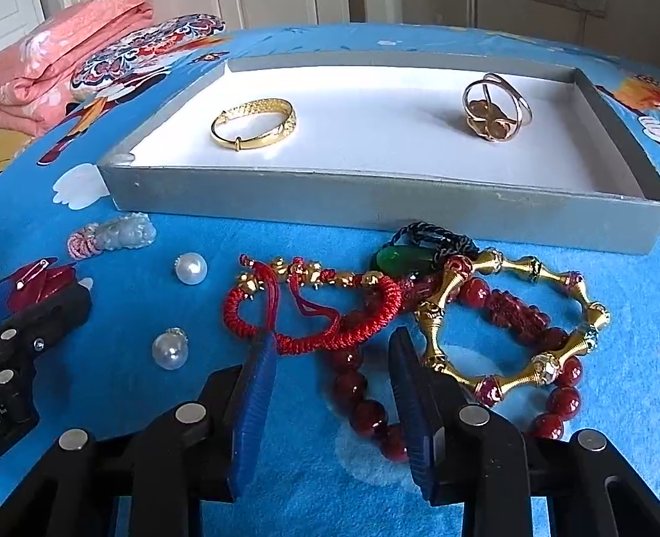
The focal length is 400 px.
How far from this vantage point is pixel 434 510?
0.314 feet

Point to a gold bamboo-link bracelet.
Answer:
[515, 327]

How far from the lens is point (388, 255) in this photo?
0.156 m

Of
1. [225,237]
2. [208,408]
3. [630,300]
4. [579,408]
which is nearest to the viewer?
[208,408]

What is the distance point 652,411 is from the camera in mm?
99

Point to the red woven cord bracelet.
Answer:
(329,314)

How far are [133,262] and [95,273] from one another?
0.076ft

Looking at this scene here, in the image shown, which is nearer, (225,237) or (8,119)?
(225,237)

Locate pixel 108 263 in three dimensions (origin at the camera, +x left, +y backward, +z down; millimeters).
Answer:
(115, -183, -1)

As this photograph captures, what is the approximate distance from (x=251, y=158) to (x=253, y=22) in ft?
2.915

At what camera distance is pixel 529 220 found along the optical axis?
0.488ft

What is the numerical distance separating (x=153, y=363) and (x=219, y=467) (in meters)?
0.088

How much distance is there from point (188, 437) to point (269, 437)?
52 mm

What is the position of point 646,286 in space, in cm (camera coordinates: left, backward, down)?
(-14.1, -13.5, 1.0)

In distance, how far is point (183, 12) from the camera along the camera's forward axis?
96.0 centimetres

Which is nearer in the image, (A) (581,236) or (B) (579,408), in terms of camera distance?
(B) (579,408)

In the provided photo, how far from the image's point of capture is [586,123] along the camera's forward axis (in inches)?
8.54

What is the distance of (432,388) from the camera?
3.37 inches

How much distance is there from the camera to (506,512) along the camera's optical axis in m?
0.050
